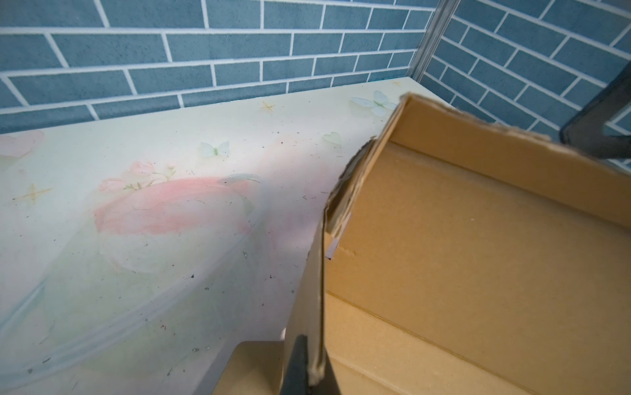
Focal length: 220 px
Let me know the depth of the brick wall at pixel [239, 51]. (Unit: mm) 391 mm.
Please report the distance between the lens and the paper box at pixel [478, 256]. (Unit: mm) 144 mm.
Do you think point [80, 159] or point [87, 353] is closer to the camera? Point [87, 353].
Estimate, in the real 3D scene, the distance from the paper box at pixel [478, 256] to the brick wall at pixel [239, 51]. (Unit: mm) 450 mm.
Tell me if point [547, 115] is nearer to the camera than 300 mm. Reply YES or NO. NO.
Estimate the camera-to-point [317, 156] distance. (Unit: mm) 360 mm.
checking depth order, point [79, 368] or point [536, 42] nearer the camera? Point [79, 368].
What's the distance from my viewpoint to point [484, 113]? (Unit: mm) 576 mm.
